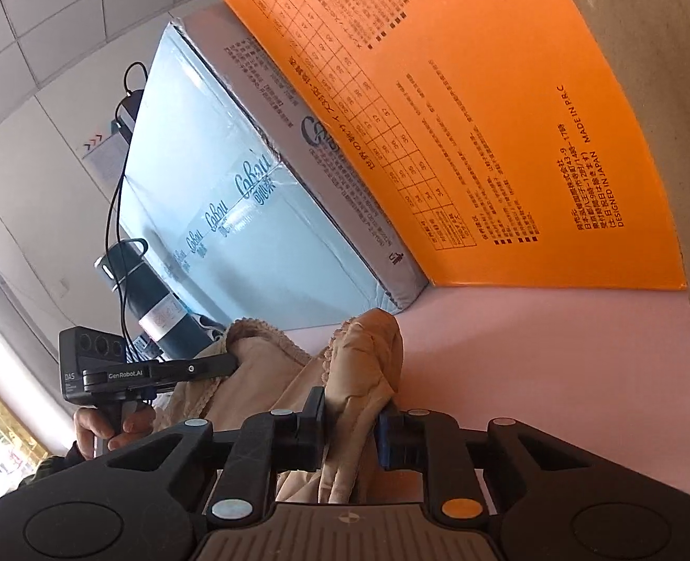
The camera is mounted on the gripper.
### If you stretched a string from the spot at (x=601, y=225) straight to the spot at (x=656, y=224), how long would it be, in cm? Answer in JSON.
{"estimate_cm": 2.8}

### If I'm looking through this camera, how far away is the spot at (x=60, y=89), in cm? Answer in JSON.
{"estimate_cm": 198.4}

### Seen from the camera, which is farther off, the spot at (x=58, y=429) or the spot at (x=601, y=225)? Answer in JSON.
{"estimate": "spot at (x=58, y=429)"}

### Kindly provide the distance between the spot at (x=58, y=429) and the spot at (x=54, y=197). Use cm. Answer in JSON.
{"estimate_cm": 146.2}

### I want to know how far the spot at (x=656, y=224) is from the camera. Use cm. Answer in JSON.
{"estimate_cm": 11.7}

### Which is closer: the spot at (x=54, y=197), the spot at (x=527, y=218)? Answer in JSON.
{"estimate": "spot at (x=527, y=218)"}

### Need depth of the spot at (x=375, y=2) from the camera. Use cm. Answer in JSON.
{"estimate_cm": 14.8}

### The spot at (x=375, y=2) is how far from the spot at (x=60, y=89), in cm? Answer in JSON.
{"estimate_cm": 300.5}

